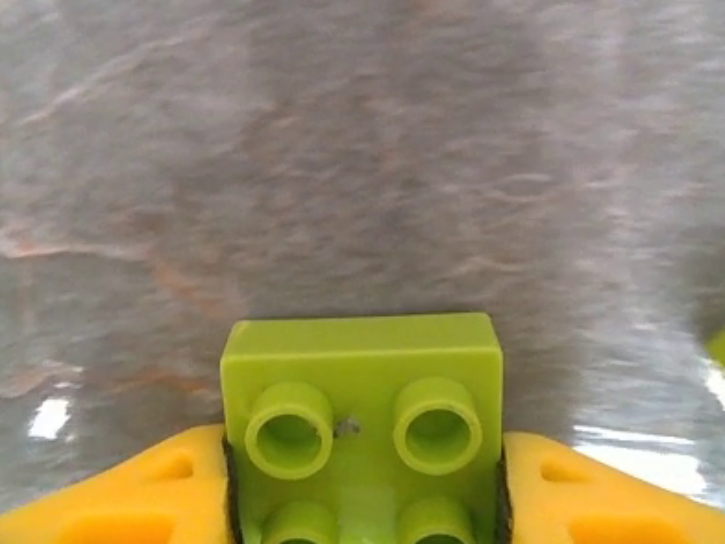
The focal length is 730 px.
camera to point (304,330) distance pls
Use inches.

3.5 in

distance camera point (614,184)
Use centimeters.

8.6 cm

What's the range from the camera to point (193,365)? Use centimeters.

9.4 cm

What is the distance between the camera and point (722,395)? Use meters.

0.097 m

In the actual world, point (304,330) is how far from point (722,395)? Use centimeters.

5.6 cm

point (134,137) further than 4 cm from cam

yes

